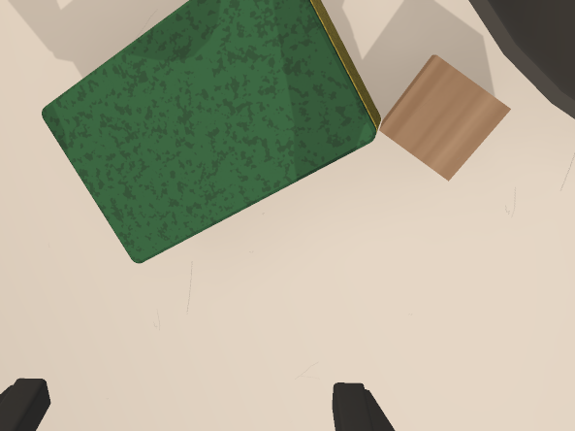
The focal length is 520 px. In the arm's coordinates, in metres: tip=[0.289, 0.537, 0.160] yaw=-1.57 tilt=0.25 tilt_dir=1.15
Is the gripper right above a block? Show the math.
Block: at (442, 117)
Spot straight below the gripper: (277, 255)
Error right in the picture ≈ 0.054 m
Error up in the picture ≈ 0.058 m
Picture right, in the arm's axes = (cos(yaw), sin(yaw)) = (cos(-1.57), sin(-1.57)) = (0.001, -1.000)
Picture up, in the arm's axes = (-sin(yaw), cos(yaw)) = (1.000, 0.001)
Move = error right * picture right + error up * picture up = 0.054 * (0.001, -1.000) + 0.058 * (1.000, 0.001) = (0.058, -0.054) m
Goal = tip + move = (0.289, 0.537) + (0.058, -0.054) = (0.347, 0.483) m
Length of the move = sqrt(0.058^2 + (-0.054)^2) = 0.079 m
Lined up (within 0.02 m)? 0.079 >= 0.02, so no
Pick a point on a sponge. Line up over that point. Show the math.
Sponge: at (211, 116)
Spot straight below the gripper: (277, 255)
Error right in the picture ≈ -0.012 m
Error up in the picture ≈ 0.058 m
Picture right, in the arm's axes = (cos(yaw), sin(yaw)) = (cos(-1.57), sin(-1.57)) = (0.001, -1.000)
Picture up, in the arm's axes = (-sin(yaw), cos(yaw)) = (1.000, 0.001)
Move = error right * picture right + error up * picture up = -0.012 * (0.001, -1.000) + 0.058 * (1.000, 0.001) = (0.058, 0.012) m
Goal = tip + move = (0.289, 0.537) + (0.058, 0.012) = (0.347, 0.549) m
Length of the move = sqrt(0.058^2 + 0.012^2) = 0.059 m
Lined up before moving (within 0.02 m)? 0.059 >= 0.02, so no
